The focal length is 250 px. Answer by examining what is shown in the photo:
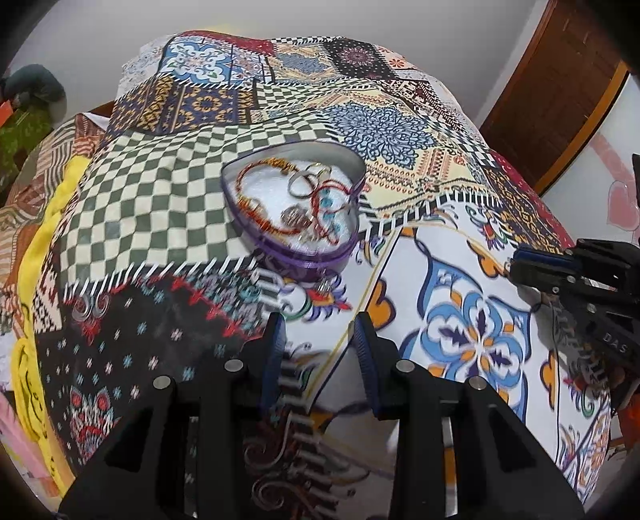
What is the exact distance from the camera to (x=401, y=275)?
0.138 metres

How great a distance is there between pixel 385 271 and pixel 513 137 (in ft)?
6.617

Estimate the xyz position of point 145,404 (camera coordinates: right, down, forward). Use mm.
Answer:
(-53, 44, 50)

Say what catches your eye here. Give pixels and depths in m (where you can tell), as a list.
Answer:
- purple heart-shaped tin (303,262): 0.132 m
- yellow cloth (43,239)
- wooden door (560,95)

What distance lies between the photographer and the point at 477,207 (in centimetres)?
17.4

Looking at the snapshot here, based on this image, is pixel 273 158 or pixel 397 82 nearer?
pixel 273 158

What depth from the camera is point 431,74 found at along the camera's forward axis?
118.6 cm

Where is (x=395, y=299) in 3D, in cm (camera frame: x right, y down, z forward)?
(4.1, 2.3, 12.8)

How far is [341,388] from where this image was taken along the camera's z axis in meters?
0.103

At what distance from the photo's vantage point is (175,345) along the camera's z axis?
11.1cm

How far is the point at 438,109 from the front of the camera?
0.443m

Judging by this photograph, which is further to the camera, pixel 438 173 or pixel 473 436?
pixel 438 173

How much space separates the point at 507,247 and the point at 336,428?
17.6cm

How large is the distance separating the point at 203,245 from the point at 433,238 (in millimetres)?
154

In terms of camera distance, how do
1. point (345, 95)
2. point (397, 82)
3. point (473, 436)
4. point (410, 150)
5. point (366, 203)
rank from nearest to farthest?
point (473, 436) < point (366, 203) < point (410, 150) < point (345, 95) < point (397, 82)

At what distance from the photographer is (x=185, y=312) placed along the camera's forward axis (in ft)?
0.409

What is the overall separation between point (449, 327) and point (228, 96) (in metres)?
0.384

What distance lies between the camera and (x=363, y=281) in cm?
14.8
